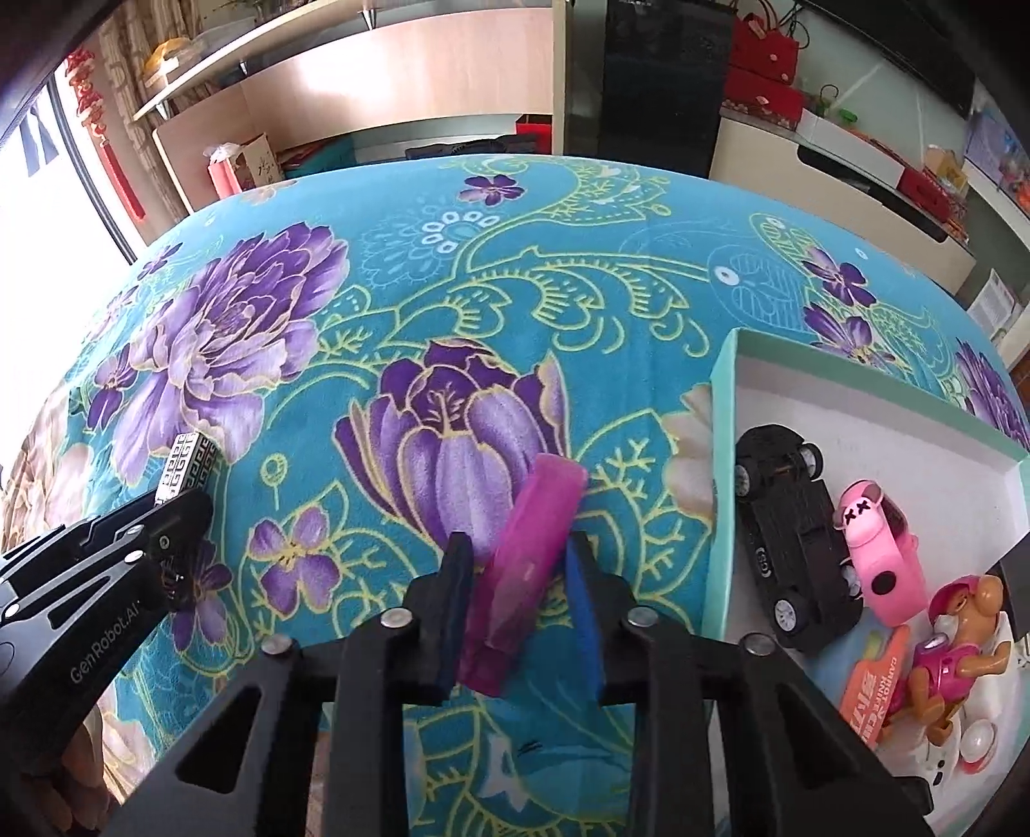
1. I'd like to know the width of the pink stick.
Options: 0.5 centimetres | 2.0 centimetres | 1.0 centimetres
2.0 centimetres
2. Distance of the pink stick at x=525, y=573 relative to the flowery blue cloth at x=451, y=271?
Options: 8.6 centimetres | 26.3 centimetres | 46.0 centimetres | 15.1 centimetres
15.1 centimetres
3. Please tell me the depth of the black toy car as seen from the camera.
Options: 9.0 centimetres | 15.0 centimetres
9.0 centimetres
